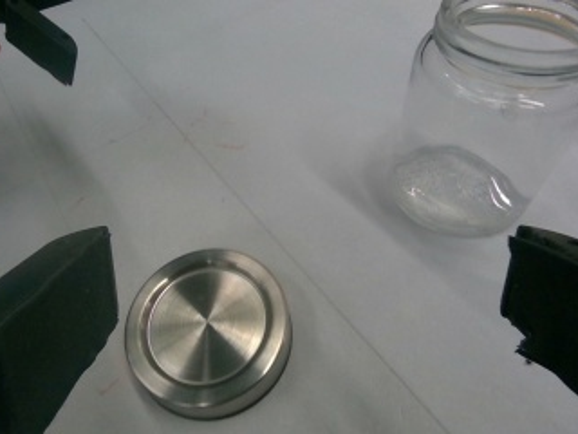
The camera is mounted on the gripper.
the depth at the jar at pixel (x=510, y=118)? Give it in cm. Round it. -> 15 centimetres
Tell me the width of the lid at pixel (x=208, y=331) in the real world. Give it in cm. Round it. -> 7 centimetres
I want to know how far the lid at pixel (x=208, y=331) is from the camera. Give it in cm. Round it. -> 17 centimetres
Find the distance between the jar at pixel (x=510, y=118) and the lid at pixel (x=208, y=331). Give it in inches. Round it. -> 6 inches
